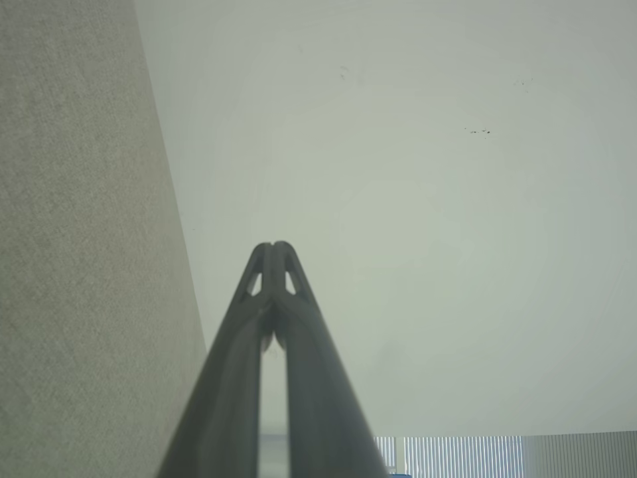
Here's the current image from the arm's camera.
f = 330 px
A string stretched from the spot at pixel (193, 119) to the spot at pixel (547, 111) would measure 0.621m.
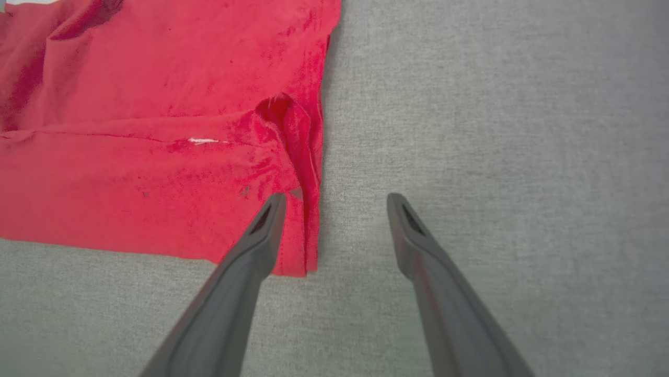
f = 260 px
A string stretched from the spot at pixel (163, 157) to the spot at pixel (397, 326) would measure 0.179m.
